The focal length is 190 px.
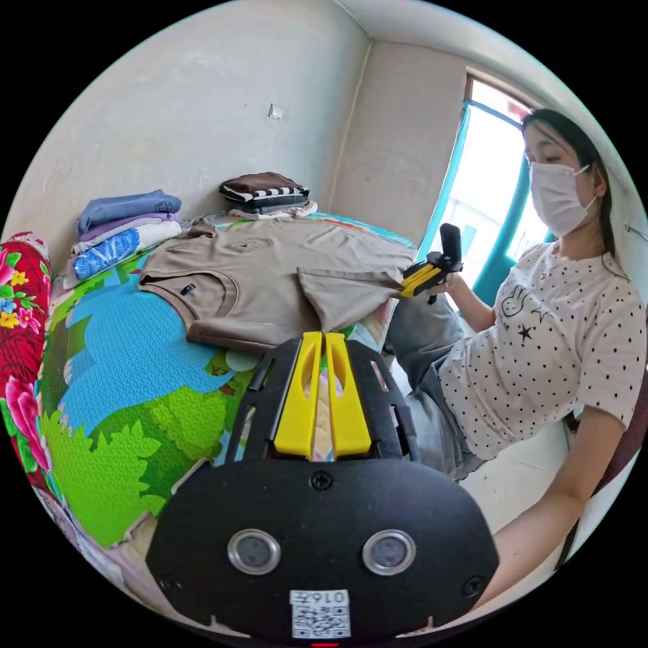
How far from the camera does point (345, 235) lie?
2.238 feet

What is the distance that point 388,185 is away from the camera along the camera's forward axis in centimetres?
148.8

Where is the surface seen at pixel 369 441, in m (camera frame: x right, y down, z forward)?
(0.016, 0.040, 0.061)

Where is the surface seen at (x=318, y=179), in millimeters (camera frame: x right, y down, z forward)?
(-71, -1404, 1455)

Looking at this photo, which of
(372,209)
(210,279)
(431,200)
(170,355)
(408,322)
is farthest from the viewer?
(372,209)

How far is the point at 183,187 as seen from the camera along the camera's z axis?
1.943 feet

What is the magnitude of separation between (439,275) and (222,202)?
1.129m

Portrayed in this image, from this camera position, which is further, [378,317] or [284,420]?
[378,317]

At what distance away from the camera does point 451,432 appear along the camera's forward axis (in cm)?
31.6

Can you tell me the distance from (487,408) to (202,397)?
467 millimetres

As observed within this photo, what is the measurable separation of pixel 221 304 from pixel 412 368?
590 mm

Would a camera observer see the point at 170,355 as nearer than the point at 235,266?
Yes

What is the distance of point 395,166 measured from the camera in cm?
133.9

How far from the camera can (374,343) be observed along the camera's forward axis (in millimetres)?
337

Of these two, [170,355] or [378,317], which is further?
[378,317]

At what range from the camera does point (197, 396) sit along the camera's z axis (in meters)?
0.151

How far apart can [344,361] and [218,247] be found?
0.501 m

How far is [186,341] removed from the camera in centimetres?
19.5

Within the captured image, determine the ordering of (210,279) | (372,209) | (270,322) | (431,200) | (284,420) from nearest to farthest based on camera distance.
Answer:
(284,420) < (270,322) < (210,279) < (431,200) < (372,209)

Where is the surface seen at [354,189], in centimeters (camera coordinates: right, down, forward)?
(29.5, -147.0, 166.0)

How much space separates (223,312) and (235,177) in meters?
1.071

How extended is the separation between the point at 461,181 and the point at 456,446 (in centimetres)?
220.2

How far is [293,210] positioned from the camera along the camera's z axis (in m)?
0.858
